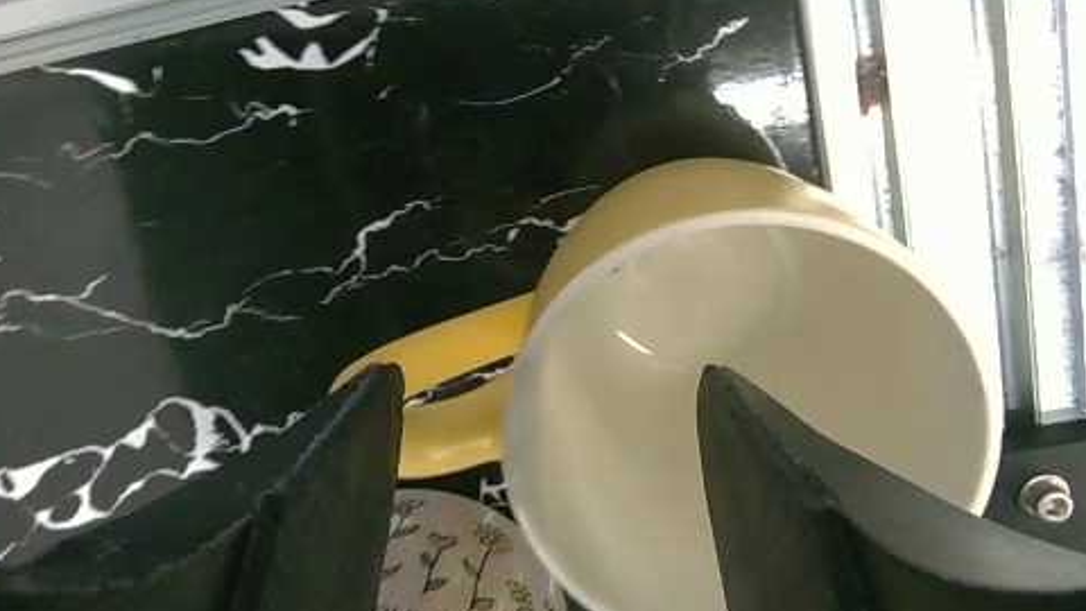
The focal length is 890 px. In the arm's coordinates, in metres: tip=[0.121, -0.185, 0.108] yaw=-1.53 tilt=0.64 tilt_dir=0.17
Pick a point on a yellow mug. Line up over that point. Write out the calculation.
Yellow mug: pixel (845, 345)
Where the gripper would land: (548, 389)
Gap right in the picture ≈ 0.060 m
Gap up in the picture ≈ -0.007 m, ignoring height (the point only appears above the landing spot because of the viewpoint)
Picture right, in the arm's axes = (cos(yaw), sin(yaw)) = (cos(-1.53), sin(-1.53)) = (0.041, -0.999)
Picture up, in the arm's axes = (-sin(yaw), cos(yaw)) = (0.999, 0.041)
Move = gap right * picture right + gap up * picture up = 0.060 * (0.041, -0.999) + (-0.007) * (0.999, 0.041) = (-0.005, -0.060) m
Goal = tip + move = (0.121, -0.185) + (-0.005, -0.060) = (0.116, -0.245) m
Distance to move = sqrt((-0.005)^2 + (-0.060)^2) = 0.060 m
Lined up already (within 0.02 m)? 0.060 >= 0.02, so no
